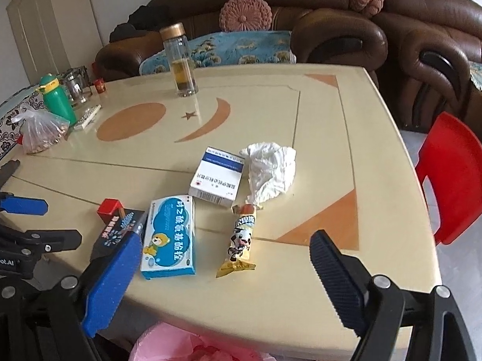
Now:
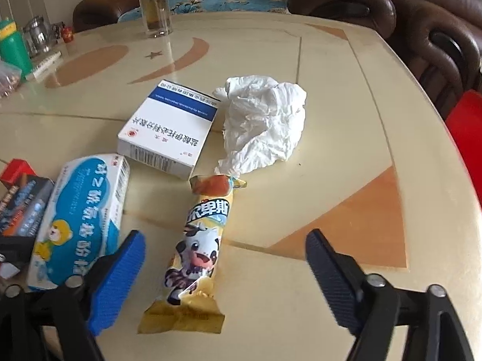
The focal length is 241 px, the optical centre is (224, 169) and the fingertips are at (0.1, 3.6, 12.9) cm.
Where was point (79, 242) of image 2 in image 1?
[175, 243]
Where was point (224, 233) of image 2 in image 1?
[253, 232]
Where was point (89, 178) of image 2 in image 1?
[174, 209]
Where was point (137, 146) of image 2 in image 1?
[201, 190]
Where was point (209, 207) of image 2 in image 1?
[245, 219]
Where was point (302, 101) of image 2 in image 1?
[293, 157]
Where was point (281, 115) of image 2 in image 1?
[280, 168]
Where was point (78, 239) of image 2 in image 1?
[174, 242]
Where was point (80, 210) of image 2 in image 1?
[172, 227]
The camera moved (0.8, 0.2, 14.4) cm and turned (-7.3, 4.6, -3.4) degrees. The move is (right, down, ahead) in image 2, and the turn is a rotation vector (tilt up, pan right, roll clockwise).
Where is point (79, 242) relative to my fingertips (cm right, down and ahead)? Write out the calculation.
In image 1: (175, 243)
Lens distortion: too large to triangulate
Estimated depth ≈ 12.4 cm
Right of the camera ≈ -9.0 cm
Down from the camera ≈ 4.5 cm
From the fingertips = (right, down, depth) - fingertips = (-9.0, 4.5, 12.4) - (0.1, 3.6, 12.9) = (-9.1, 0.9, -0.5) cm
If I closed now, would that point be between the fingertips? no
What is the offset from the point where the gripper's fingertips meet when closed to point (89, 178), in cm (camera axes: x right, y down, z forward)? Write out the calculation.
In image 1: (174, 209)
Lens distortion: too large to triangulate
Estimated depth ≈ 15.8 cm
Right of the camera ≈ -10.0 cm
Down from the camera ≈ 0.7 cm
From the fingertips = (right, down, depth) - fingertips = (-10.0, 0.7, 15.8) - (0.1, 3.6, 12.9) = (-10.1, -2.9, 2.9) cm
If I closed now, would that point be between the fingertips? no
